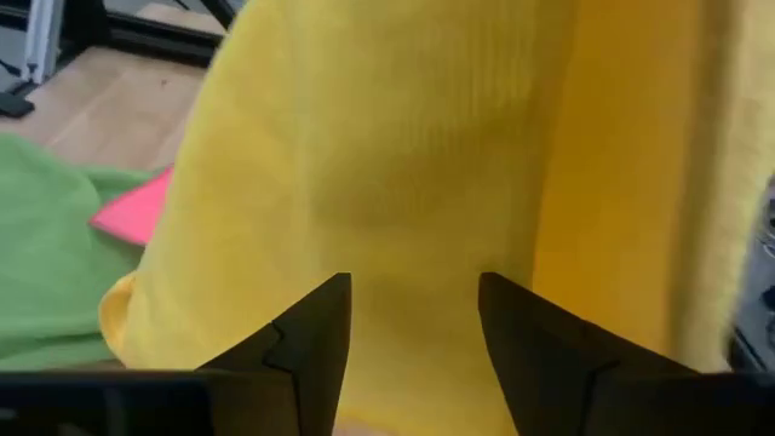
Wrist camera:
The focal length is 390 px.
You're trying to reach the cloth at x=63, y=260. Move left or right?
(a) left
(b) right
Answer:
(a) left
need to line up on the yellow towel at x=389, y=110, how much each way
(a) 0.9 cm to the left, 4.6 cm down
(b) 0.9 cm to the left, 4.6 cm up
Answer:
(b) 0.9 cm to the left, 4.6 cm up
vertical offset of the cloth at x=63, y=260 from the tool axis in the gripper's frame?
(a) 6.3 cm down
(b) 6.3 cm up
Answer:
(a) 6.3 cm down
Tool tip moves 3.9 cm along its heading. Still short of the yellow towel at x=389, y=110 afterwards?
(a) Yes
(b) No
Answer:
(b) No
